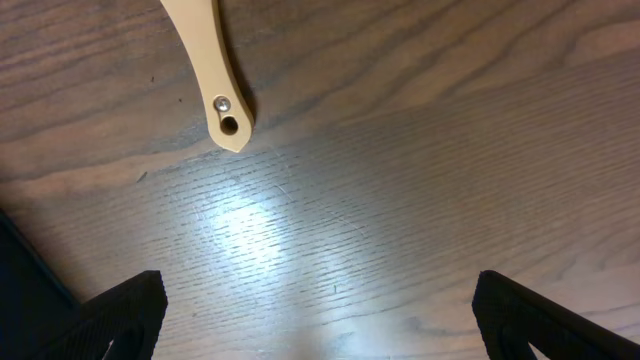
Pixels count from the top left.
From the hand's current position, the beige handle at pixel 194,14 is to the left.
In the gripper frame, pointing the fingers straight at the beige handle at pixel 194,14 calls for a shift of 6.2 centimeters to the left and 7.9 centimeters up.
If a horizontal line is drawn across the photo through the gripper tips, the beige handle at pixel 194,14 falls above it.
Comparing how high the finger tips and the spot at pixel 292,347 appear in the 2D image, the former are higher.
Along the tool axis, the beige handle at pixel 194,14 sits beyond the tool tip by 10.9 centimeters.
